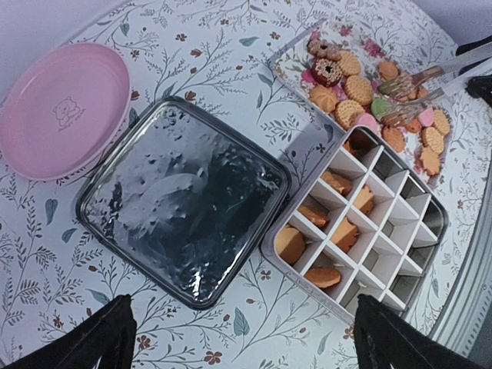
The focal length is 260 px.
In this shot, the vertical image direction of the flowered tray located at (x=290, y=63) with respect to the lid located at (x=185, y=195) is up.
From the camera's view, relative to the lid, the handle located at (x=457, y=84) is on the right.
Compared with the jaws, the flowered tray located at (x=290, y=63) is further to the right in the image.
